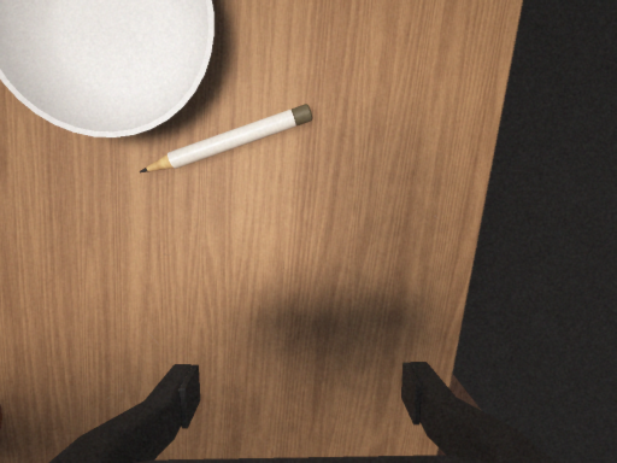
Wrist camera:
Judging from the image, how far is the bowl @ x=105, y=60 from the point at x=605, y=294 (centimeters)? About 64.3cm.
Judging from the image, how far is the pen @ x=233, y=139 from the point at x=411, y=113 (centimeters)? About 11.7cm.
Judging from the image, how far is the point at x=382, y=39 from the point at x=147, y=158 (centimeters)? About 16.9cm.
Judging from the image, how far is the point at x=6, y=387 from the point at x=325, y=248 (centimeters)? About 25.3cm.
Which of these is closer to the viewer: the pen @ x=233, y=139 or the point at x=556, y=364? The pen @ x=233, y=139, it seems.
